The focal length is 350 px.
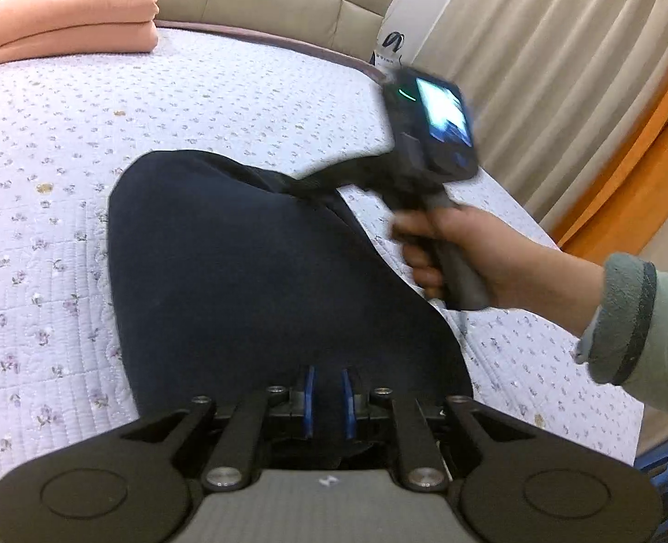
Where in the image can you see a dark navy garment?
(233, 266)

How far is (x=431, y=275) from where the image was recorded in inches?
11.41

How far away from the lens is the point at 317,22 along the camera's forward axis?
1343 millimetres

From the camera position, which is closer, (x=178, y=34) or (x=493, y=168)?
(x=178, y=34)

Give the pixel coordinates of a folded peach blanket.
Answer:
(63,21)

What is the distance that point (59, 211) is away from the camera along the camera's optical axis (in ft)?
0.868

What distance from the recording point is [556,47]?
1.191 meters

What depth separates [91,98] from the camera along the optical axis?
17.11 inches

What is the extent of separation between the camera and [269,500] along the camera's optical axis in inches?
2.02

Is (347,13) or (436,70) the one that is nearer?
(347,13)

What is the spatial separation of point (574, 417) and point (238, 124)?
0.717 metres

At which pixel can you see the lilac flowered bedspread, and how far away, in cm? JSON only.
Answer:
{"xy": [233, 95], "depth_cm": 64.5}

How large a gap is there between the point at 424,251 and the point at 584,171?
58.70 inches

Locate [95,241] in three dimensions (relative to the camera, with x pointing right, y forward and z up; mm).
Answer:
(-223, 266, 32)

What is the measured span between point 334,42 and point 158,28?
87.4 cm

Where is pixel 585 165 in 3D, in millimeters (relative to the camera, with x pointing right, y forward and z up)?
(1156, 1220, 503)

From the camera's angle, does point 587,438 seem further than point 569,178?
No

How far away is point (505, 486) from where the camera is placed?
0.051 m

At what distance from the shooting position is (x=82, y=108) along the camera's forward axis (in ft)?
1.324

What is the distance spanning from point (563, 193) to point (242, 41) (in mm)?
1550

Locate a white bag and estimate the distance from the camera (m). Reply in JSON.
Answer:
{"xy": [388, 53], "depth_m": 1.922}
